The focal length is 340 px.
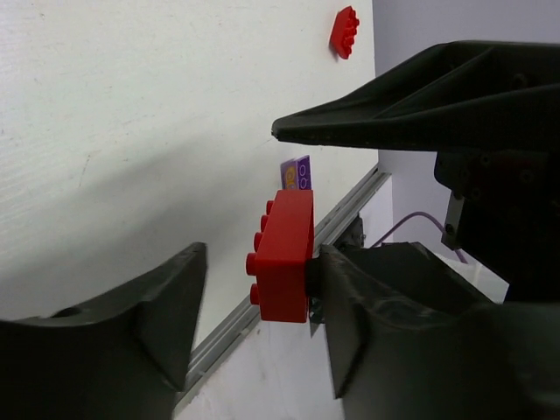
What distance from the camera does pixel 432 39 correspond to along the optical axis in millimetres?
601

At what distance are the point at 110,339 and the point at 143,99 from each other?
230 mm

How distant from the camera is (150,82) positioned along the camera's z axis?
258 millimetres

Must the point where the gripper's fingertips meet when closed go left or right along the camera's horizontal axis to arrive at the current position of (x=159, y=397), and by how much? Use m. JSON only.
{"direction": "left", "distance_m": 0.026}

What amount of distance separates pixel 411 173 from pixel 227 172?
53.2 centimetres

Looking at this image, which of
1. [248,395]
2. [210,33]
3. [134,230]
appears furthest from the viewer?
[248,395]

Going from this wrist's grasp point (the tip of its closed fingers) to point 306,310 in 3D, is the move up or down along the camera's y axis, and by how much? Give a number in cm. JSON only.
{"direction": "down", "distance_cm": 2.4}

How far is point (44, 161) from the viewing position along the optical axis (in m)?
0.208

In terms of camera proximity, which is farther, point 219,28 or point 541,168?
point 219,28

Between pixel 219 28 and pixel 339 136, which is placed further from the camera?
pixel 219 28

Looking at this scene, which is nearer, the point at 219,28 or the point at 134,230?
the point at 134,230

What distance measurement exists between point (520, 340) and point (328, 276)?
90 mm

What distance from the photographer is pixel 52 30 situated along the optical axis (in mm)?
202

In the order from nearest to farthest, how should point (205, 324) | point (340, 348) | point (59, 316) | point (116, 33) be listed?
point (59, 316), point (340, 348), point (116, 33), point (205, 324)

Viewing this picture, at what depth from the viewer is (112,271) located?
25.5 cm

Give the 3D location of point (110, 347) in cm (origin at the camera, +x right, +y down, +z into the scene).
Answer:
(-3.2, 2.6, 6.6)

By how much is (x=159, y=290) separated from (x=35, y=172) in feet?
0.543

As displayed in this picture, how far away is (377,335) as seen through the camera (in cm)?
6.5

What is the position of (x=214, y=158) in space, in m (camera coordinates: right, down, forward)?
(-0.055, -0.051, 0.325)

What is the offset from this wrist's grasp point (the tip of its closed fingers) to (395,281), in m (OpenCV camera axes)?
(0.059, 0.013, 0.001)

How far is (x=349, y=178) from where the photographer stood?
0.589m

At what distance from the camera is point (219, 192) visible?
1.102 ft

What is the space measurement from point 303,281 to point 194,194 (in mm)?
198

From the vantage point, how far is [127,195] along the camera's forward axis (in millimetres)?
257

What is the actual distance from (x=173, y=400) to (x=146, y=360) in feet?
0.105

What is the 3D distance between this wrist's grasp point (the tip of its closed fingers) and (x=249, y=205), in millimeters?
231

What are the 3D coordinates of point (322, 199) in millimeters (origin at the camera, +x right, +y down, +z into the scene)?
(74, -21, 517)
